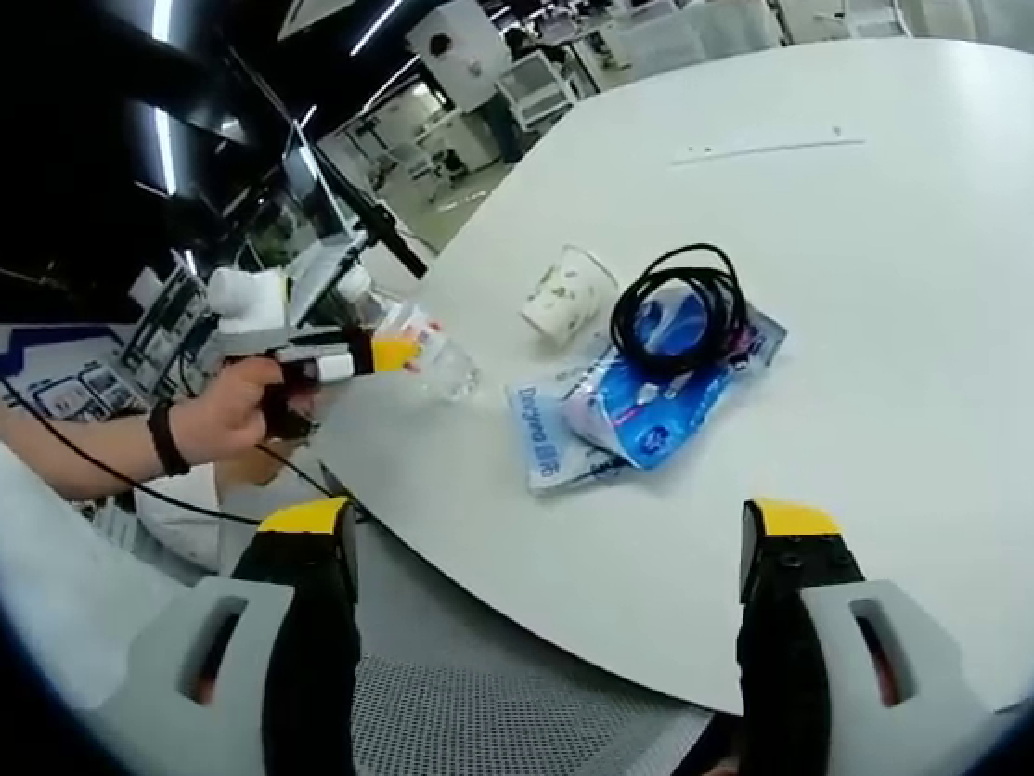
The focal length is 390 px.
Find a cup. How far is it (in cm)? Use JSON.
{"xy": [576, 286], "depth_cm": 35.1}
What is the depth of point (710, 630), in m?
0.15
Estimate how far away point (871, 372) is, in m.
0.19
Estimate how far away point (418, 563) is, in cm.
29.5
